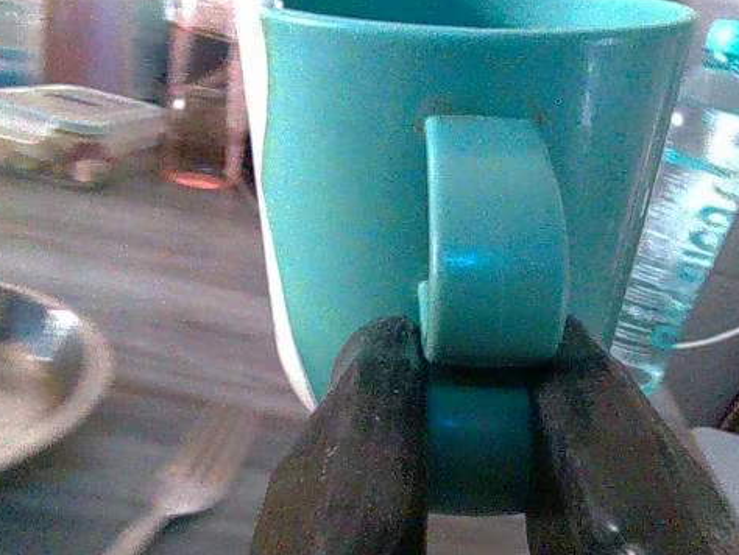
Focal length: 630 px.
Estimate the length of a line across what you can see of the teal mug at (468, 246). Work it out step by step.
Physical size: about 6.7 cm
Opposite edges: (265, 238), (631, 254)
Apparent size = sqrt((631 - 265)^2 + (254 - 238)^2) = 366 px
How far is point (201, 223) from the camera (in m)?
0.505
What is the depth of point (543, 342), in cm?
7.3
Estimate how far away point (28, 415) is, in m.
0.236
